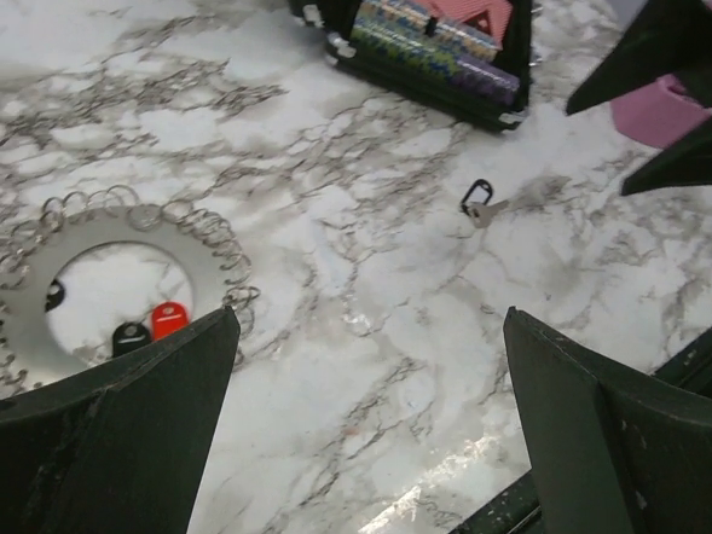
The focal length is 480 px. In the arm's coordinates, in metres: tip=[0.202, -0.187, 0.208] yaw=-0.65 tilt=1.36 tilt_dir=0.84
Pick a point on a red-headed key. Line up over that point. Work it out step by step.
Red-headed key: at (167, 317)
Where the gripper would land: (278, 415)
Gap right in the picture ≈ -0.079 m
Gap up in the picture ≈ 0.057 m
Picture right, in the arm's axes = (cos(yaw), sin(yaw)) = (cos(-0.65), sin(-0.65)) = (0.796, -0.605)
Picture up, in the arm's axes = (-sin(yaw), cos(yaw)) = (0.605, 0.796)
Move = gap right × picture right + gap up × picture up = -0.079 × (0.796, -0.605) + 0.057 × (0.605, 0.796) = (-0.028, 0.093) m
New position = tip + move = (0.202, -0.187) + (-0.028, 0.093) = (0.174, -0.094) m
Distance to move = √((-0.028)² + 0.093²) = 0.097 m
Lined up already (within 0.02 m)? 0.097 ≥ 0.02, so no
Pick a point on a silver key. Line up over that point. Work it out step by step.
Silver key: at (481, 214)
Where the gripper would land: (278, 415)
Gap right in the picture ≈ 0.167 m
Gap up in the picture ≈ 0.188 m
Picture right, in the arm's axes = (cos(yaw), sin(yaw)) = (cos(-0.65), sin(-0.65)) = (0.796, -0.605)
Picture up, in the arm's axes = (-sin(yaw), cos(yaw)) = (0.605, 0.796)
Move = gap right × picture right + gap up × picture up = 0.167 × (0.796, -0.605) + 0.188 × (0.605, 0.796) = (0.247, 0.049) m
New position = tip + move = (0.202, -0.187) + (0.247, 0.049) = (0.449, -0.138) m
Distance to move = √(0.247² + 0.049²) = 0.252 m
Lined up already (within 0.02 m)? 0.252 ≥ 0.02, so no
